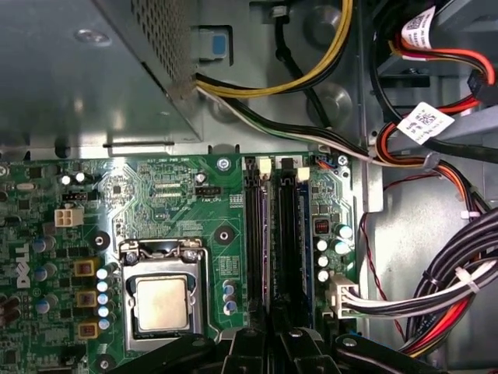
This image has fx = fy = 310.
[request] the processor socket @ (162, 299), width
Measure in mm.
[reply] 30 millimetres
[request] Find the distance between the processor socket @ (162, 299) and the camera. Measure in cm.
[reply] 18 centimetres
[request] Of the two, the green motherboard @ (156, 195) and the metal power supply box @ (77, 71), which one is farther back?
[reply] the green motherboard
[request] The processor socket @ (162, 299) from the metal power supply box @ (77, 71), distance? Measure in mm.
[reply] 141 millimetres
